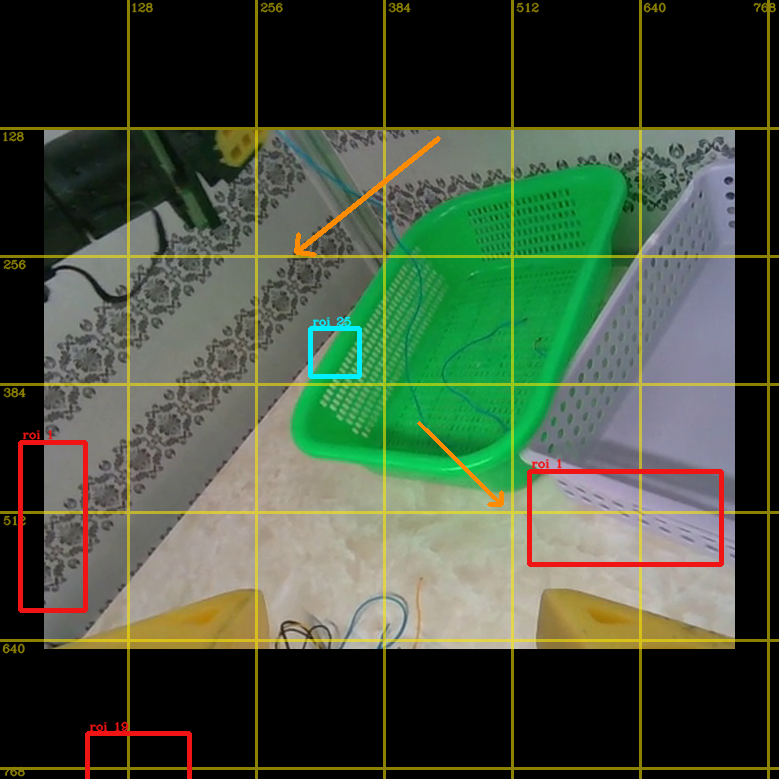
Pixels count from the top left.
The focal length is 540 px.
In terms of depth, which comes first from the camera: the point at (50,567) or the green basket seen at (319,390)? the green basket seen at (319,390)
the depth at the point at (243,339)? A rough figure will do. about 79 cm
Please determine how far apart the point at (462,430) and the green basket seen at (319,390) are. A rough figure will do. about 15 cm
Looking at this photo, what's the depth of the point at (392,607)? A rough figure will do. about 45 cm
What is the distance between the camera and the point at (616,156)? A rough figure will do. about 54 cm
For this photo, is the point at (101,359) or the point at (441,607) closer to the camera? the point at (441,607)
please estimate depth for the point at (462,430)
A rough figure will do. about 54 cm
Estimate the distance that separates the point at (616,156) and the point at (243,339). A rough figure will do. about 53 cm
